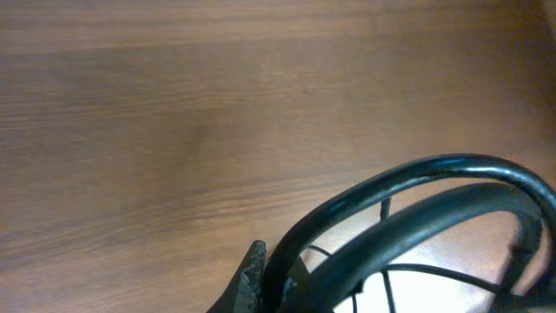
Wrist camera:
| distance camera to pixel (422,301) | 46.4 centimetres. |
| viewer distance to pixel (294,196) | 43.6 centimetres. |
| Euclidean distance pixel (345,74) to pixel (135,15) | 34.8 centimetres. |
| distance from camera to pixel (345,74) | 49.6 centimetres. |
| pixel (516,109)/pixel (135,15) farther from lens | Pixel (516,109). |
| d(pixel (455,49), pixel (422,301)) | 48.6 centimetres. |
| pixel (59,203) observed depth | 35.8 centimetres. |
